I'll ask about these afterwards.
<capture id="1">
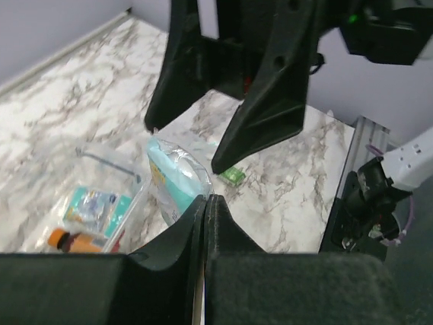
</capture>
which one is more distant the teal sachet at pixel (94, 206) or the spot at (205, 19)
The spot at (205, 19) is further away.
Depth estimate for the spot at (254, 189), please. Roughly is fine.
It's roughly 616mm from the lens.
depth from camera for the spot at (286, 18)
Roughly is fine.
It's about 172mm away.
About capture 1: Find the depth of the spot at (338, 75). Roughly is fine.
Close to 757mm.
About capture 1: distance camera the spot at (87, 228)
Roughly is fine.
476mm.
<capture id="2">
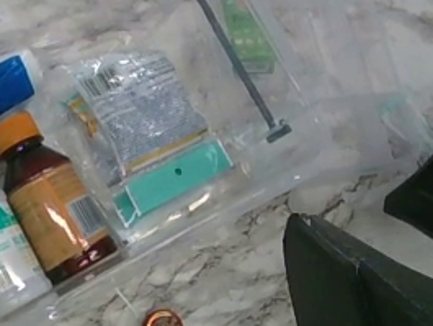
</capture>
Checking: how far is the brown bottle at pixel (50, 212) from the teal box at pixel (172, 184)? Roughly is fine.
approx 81mm
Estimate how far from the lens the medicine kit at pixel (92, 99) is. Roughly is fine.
The medicine kit at pixel (92, 99) sits about 382mm away.
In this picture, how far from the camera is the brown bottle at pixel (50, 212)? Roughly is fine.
It's roughly 350mm from the lens.
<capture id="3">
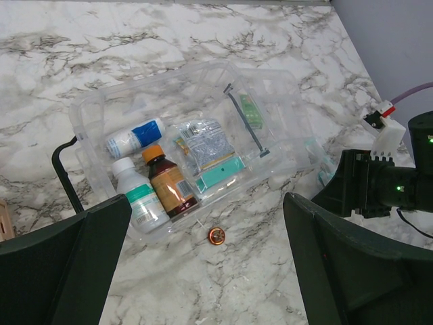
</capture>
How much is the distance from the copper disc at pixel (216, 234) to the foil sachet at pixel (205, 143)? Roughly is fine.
It's about 135mm.
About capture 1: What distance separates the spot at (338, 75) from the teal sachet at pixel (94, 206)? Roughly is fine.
roughly 651mm
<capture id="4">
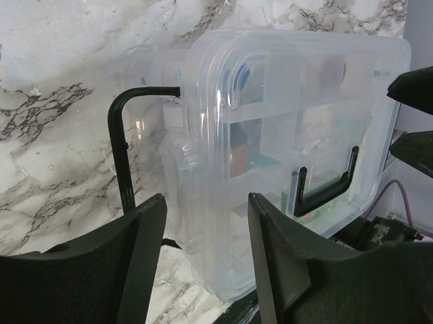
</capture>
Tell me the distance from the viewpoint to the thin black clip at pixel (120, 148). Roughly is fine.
The depth is 147mm.
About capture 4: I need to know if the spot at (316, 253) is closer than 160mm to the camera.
Yep.
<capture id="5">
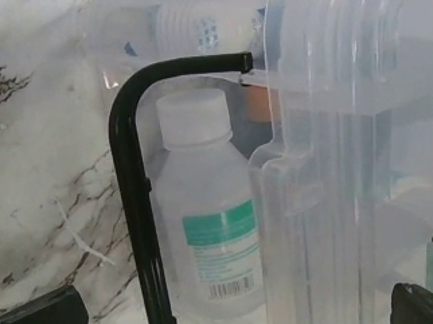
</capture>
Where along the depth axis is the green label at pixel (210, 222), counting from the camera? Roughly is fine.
Estimated at 221mm.
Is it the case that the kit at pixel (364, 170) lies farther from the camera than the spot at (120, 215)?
Nope.
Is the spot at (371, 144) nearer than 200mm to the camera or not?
Yep.
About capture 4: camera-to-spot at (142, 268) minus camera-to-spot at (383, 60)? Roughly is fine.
Around -96mm, I think.
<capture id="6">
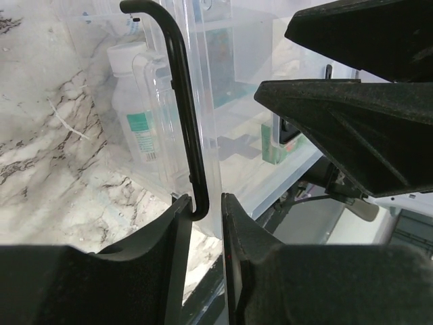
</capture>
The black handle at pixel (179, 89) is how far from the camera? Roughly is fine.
Its depth is about 105mm.
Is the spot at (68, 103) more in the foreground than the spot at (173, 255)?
Nope.
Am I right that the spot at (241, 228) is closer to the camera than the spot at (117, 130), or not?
Yep.
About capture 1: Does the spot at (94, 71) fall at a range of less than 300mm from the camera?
Nope.
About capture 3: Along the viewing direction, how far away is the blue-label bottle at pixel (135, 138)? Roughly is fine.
The blue-label bottle at pixel (135, 138) sits about 362mm away.
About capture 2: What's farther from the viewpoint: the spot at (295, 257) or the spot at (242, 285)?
The spot at (242, 285) is deeper.
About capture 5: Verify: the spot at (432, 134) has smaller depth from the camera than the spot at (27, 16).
Yep.
